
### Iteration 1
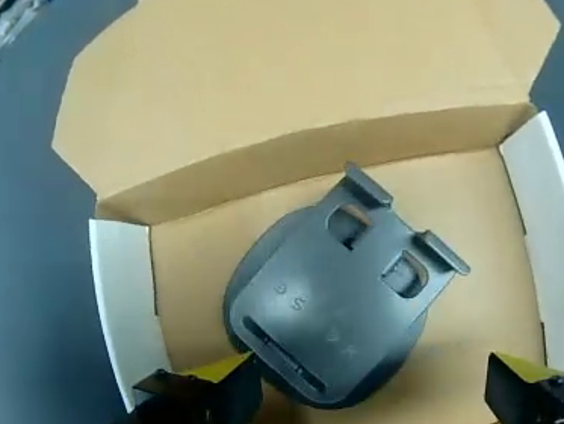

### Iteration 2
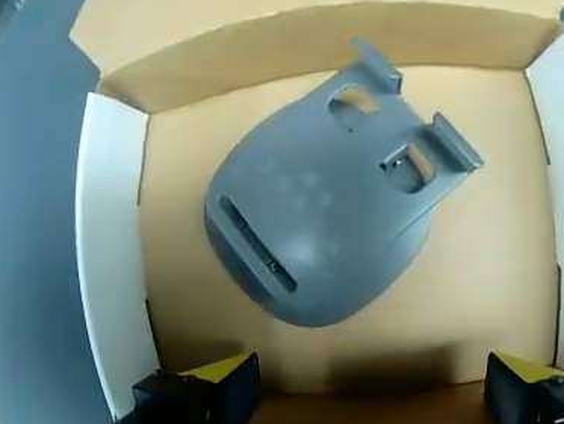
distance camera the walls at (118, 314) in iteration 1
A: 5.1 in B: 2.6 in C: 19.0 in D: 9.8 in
A
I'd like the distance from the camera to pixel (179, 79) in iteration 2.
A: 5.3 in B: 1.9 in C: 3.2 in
A
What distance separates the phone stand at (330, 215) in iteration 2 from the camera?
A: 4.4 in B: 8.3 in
A
